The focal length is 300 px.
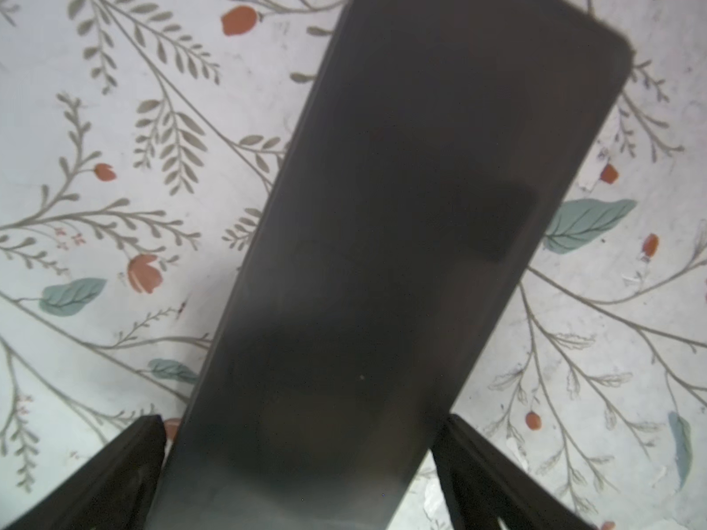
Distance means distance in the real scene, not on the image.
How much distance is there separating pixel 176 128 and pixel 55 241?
5.3cm

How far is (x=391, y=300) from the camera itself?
0.287 ft

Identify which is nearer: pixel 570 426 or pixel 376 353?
pixel 376 353

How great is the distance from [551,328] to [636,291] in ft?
0.104

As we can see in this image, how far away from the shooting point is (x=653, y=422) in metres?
0.134

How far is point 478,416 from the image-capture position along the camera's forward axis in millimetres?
121

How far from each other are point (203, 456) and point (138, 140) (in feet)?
0.303

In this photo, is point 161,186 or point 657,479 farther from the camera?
point 657,479

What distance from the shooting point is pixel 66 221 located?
8.2 cm

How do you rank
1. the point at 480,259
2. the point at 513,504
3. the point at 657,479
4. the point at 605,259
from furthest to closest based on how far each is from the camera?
the point at 657,479 → the point at 605,259 → the point at 480,259 → the point at 513,504

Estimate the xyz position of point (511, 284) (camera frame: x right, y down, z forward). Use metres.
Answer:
(0.046, 0.005, 0.097)

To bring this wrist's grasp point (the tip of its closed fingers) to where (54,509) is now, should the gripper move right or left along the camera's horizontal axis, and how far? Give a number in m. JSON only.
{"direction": "left", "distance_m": 0.043}

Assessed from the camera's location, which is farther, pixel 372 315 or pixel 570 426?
pixel 570 426

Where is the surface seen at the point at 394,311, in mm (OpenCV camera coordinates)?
(11, 12, 88)

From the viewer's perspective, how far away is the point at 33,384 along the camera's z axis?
88 millimetres

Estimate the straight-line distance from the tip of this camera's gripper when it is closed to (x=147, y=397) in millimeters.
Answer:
58

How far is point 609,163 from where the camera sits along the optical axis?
112 millimetres

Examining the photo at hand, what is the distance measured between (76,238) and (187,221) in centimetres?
3.6

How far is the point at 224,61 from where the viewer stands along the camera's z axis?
84 mm

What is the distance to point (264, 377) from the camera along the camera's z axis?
83mm

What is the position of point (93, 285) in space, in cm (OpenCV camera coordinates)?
(-8.7, 0.7, 8.7)

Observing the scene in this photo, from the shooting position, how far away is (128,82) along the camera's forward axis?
8.0cm

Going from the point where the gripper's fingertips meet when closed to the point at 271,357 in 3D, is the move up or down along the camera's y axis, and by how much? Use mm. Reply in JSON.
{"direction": "up", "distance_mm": 25}

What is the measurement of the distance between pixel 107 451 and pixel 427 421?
0.088 meters

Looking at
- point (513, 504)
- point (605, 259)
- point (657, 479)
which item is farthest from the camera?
point (657, 479)

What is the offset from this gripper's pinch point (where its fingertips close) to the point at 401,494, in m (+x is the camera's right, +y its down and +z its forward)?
(0.030, 0.019, 0.004)

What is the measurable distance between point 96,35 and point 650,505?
0.837 ft
